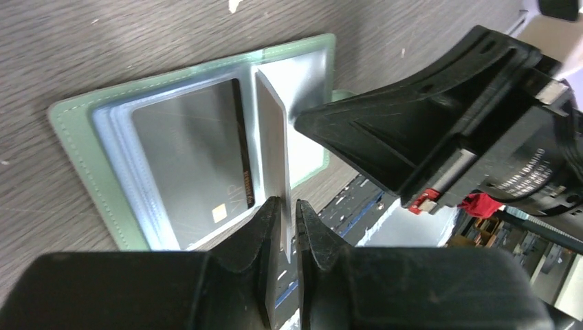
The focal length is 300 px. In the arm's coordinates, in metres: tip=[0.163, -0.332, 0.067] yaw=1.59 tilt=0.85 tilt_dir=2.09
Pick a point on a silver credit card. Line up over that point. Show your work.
Silver credit card: at (185, 158)
Where the gripper would land: (230, 169)
Offset right in the picture ≈ -0.026 m
Offset up in the picture ≈ 0.016 m
Picture right, in the arm's axes = (cos(yaw), sin(yaw)) = (cos(1.59), sin(1.59)) = (-0.019, 1.000)
Picture up, in the arm's axes = (-sin(yaw), cos(yaw)) = (-1.000, -0.019)
Move = offset right * picture right + offset up * picture up = -0.026 * (-0.019, 1.000) + 0.016 * (-1.000, -0.019) = (-0.016, -0.026) m
Target = tip + move = (0.163, -0.332) + (-0.016, -0.026) = (0.147, -0.358) m
Length of the move = sqrt((-0.016)^2 + (-0.026)^2) = 0.031 m
Already lined up (within 0.02 m)? 0.031 >= 0.02, so no
